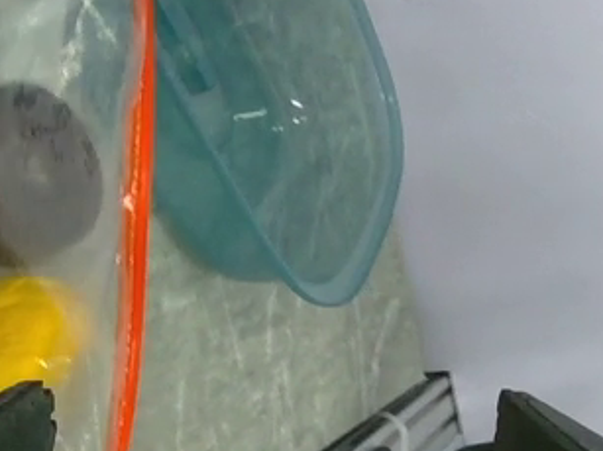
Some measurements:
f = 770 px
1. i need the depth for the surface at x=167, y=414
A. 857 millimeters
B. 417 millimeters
B
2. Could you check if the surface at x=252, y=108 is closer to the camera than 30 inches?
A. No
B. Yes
B
